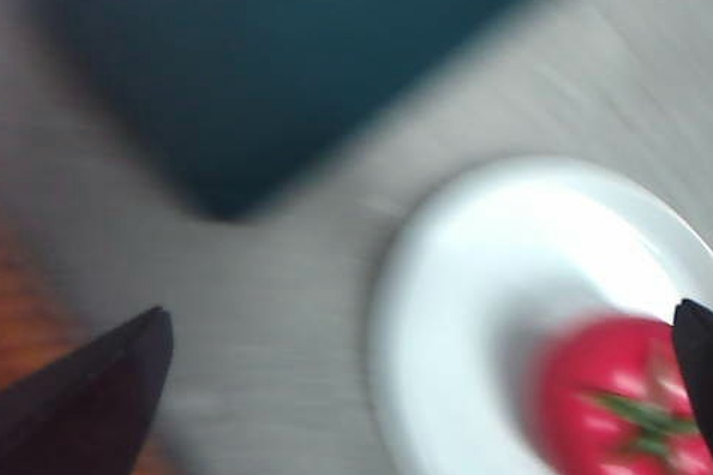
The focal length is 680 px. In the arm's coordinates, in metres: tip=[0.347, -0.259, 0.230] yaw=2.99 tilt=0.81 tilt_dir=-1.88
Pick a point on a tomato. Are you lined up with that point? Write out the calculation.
Tomato: pixel (618, 430)
Going straight down, the gripper lands at: (356, 414)
Error right in the image ≈ 0.098 m
Error up in the image ≈ -0.009 m
Image right, in the arm's axes = (cos(yaw), sin(yaw)) = (cos(2.99), sin(2.99)) = (-0.989, 0.151)
Image up, in the arm's axes = (-sin(yaw), cos(yaw)) = (-0.151, -0.989)
Move = error right × image right + error up × image up = 0.098 × (-0.989, 0.151) + (-0.009) × (-0.151, -0.989) = (-0.096, 0.024) m
New position = tip + move = (0.347, -0.259) + (-0.096, 0.024) = (0.251, -0.235) m
Length of the move = √((-0.096)² + 0.024²) = 0.099 m
Lined up (within 0.02 m)? 0.099 ≥ 0.02, so no
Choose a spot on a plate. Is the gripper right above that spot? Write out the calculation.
Plate: pixel (528, 247)
Going straight down, the gripper lands at: (356, 414)
Error right in the image ≈ 0.084 m
Error up in the image ≈ 0.081 m
Image right, in the arm's axes = (cos(yaw), sin(yaw)) = (cos(2.99), sin(2.99)) = (-0.989, 0.151)
Image up, in the arm's axes = (-sin(yaw), cos(yaw)) = (-0.151, -0.989)
Move = error right × image right + error up × image up = 0.084 × (-0.989, 0.151) + 0.081 × (-0.151, -0.989) = (-0.095, -0.067) m
New position = tip + move = (0.347, -0.259) + (-0.095, -0.067) = (0.252, -0.326) m
Length of the move = √((-0.095)² + (-0.067)²) = 0.116 m
Lined up (within 0.02 m)? 0.116 ≥ 0.02, so no
